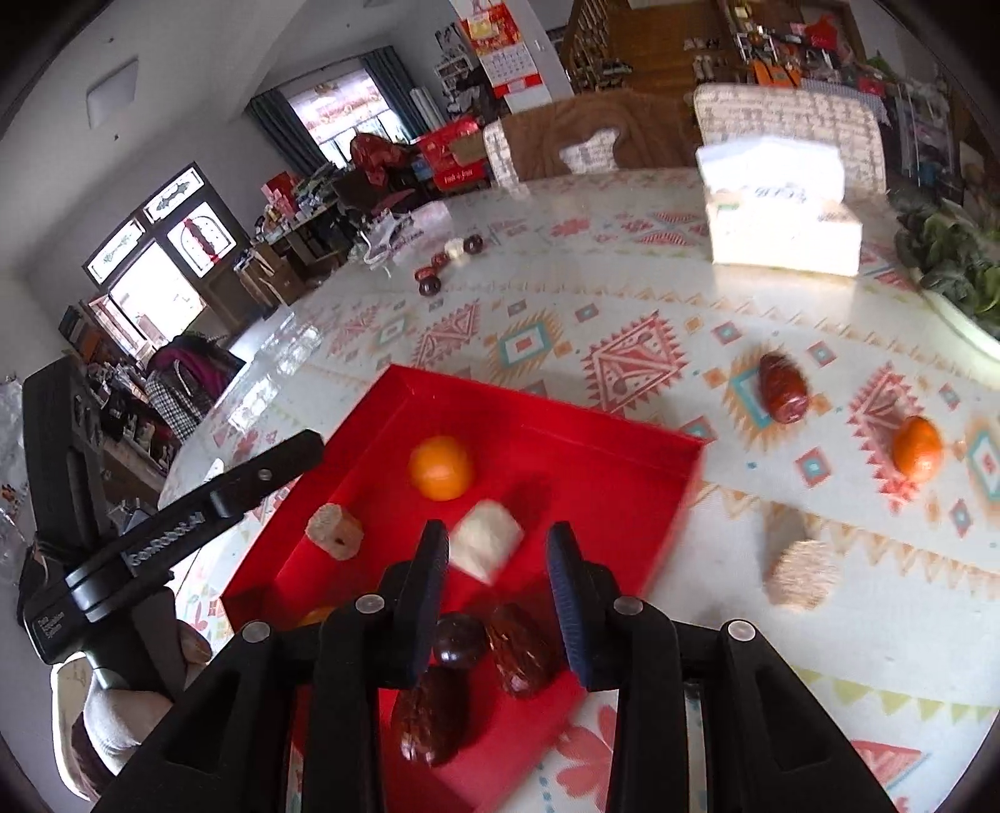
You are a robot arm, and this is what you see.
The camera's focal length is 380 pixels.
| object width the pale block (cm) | 3.1 |
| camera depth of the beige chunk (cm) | 11.2 |
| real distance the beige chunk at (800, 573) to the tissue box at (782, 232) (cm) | 25.4 |
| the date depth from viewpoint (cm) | 15.5 |
